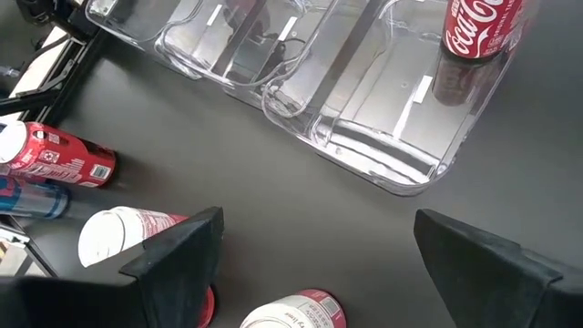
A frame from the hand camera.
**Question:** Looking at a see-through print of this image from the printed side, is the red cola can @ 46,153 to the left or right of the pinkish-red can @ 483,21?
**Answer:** Left.

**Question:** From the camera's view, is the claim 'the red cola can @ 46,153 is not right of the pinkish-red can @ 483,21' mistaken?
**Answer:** No.

